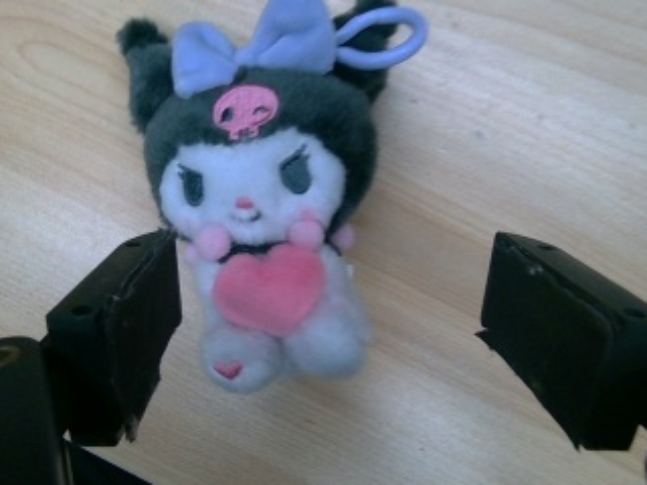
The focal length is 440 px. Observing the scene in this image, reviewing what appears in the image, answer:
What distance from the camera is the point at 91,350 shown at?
6.4 centimetres

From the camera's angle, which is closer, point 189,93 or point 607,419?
point 607,419

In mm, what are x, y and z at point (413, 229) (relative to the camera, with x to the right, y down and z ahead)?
(34, -5, 169)

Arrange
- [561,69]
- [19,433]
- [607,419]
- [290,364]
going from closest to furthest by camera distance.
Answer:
[19,433] < [607,419] < [290,364] < [561,69]

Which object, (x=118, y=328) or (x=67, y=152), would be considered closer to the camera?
(x=118, y=328)

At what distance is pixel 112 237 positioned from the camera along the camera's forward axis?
0.556ft

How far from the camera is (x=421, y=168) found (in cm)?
16.8

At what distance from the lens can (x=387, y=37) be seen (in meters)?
0.15

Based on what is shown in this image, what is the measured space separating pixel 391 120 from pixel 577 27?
2.91 inches

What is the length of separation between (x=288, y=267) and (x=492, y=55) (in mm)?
113

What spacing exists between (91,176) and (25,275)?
0.163 ft

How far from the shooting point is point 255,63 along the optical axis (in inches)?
5.03

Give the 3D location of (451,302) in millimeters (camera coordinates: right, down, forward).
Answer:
(48, 23, 171)

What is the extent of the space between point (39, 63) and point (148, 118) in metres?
0.07

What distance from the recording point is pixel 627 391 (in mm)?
70

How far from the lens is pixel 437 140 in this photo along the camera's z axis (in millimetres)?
167

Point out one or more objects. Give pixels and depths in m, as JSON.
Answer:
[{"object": "pink heart", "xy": [269, 292], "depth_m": 0.119}]

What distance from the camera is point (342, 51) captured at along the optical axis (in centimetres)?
13.3
